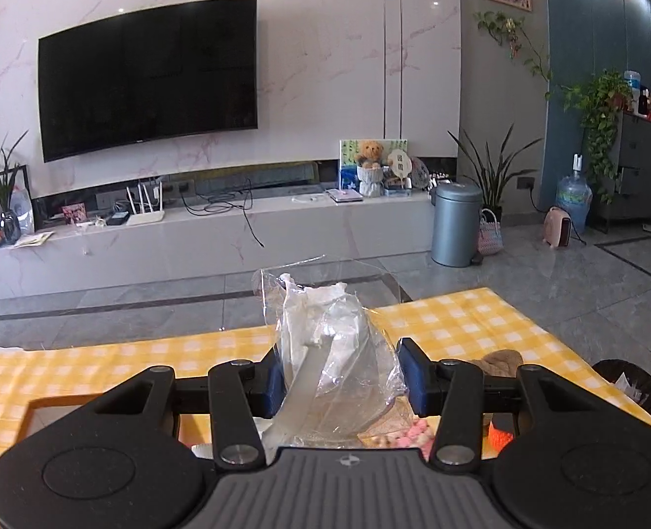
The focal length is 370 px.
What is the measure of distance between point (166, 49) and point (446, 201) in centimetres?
154.2

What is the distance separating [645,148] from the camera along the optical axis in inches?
79.61

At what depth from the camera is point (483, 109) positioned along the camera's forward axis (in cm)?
199.1

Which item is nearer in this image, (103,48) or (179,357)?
(179,357)

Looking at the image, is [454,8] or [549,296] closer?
[549,296]

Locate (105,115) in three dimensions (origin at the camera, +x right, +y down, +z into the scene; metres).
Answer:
(-1.083, -0.715, 1.459)

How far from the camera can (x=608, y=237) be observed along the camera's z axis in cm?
214.5

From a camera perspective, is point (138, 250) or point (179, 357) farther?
point (138, 250)

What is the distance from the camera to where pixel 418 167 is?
1.987m

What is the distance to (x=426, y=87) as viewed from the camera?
1.848 meters

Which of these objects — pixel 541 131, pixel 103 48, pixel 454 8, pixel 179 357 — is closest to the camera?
pixel 179 357

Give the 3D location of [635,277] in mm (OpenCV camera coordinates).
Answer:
(1783, 81, 1579)

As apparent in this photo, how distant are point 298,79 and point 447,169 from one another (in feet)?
3.336

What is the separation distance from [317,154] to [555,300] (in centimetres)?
139.3

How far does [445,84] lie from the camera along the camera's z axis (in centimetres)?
185.7

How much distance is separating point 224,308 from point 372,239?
81.7 cm

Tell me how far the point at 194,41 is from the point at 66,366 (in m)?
1.517

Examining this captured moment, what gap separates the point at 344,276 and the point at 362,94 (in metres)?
0.959

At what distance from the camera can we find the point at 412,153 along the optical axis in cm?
199.2

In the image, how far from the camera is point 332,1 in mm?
1558

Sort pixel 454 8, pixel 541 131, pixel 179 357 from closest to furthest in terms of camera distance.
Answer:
pixel 179 357, pixel 454 8, pixel 541 131

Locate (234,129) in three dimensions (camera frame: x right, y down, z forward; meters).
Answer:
(-0.442, -0.641, 1.643)

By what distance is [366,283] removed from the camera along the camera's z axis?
64.72 inches
